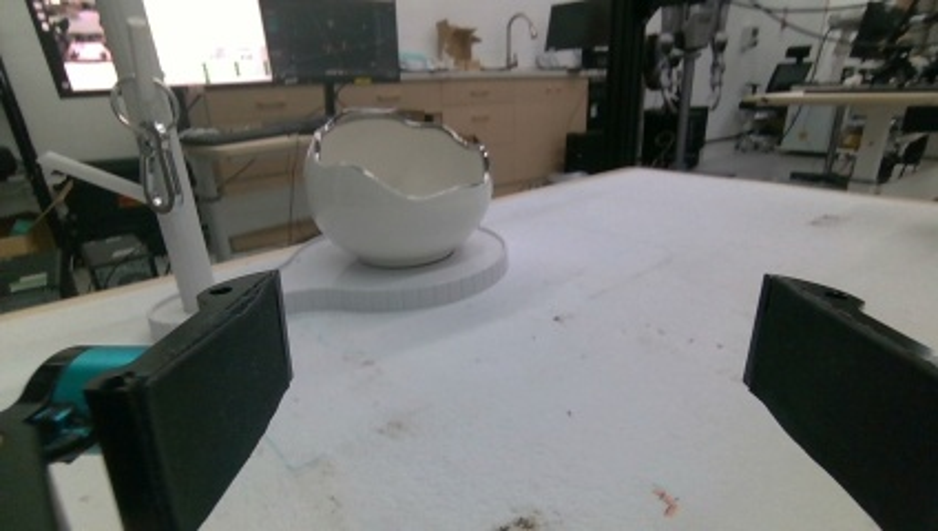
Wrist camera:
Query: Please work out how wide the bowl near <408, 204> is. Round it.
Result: 12cm
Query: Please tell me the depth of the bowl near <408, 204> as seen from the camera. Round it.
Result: 30cm
